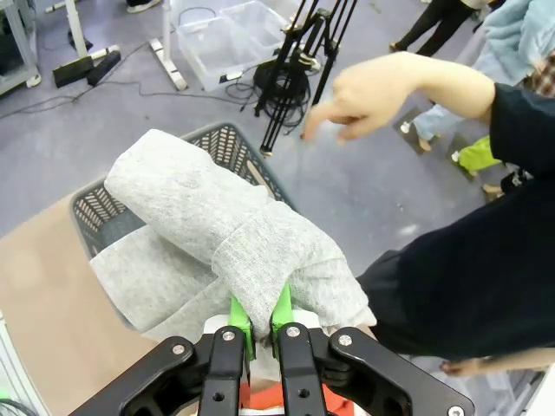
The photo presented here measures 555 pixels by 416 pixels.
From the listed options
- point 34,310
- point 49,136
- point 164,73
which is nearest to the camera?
point 34,310

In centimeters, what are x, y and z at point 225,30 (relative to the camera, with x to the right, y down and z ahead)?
(-36.5, -128.6, 191.4)

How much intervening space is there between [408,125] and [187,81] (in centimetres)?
148.6

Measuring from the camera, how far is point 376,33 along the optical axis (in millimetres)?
2400

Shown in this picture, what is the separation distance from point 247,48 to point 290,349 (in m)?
2.051

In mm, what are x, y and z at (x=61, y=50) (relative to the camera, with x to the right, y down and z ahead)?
(-1531, -1170, 1631)

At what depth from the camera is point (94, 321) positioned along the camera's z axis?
458 millimetres

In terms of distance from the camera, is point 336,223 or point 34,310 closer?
point 34,310

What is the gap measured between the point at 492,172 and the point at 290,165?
1.748 meters

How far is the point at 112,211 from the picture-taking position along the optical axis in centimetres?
50.5

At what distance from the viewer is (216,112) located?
1712mm

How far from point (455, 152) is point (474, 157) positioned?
195 mm

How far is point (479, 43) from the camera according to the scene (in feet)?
5.345

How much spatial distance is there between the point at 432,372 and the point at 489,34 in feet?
5.889

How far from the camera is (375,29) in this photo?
2.423 meters

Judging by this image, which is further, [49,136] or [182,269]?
[49,136]

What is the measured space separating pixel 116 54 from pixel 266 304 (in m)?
2.125

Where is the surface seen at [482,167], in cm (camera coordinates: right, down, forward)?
(147.1, -34.8, 192.2)

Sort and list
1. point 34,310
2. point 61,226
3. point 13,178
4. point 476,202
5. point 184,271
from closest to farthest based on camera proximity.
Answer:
point 184,271
point 34,310
point 61,226
point 13,178
point 476,202

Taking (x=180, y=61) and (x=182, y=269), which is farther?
(x=180, y=61)

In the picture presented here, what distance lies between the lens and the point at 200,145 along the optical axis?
1.702 ft

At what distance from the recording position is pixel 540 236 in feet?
1.164

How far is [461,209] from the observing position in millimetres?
1902
